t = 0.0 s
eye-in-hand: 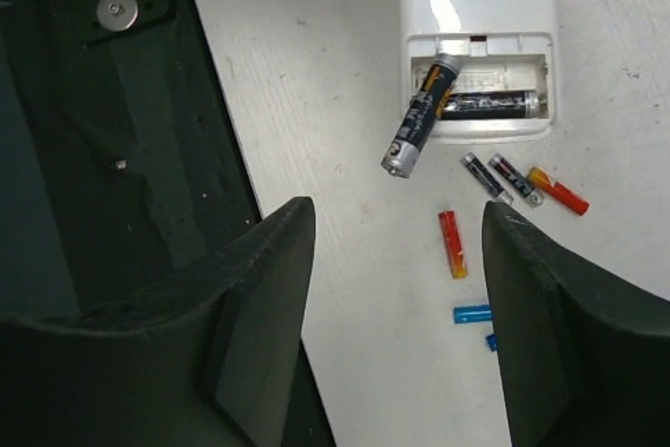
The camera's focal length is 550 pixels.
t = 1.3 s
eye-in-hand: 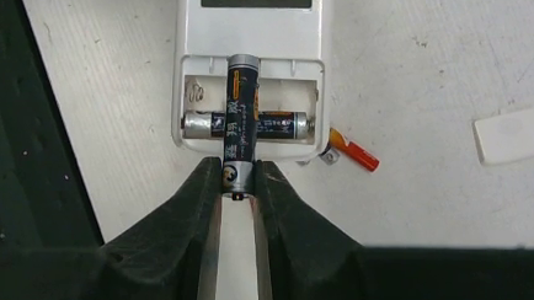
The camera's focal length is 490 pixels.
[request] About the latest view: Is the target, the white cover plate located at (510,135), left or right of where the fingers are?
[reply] right
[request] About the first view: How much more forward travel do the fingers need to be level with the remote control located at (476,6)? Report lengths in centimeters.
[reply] 6.9 centimeters
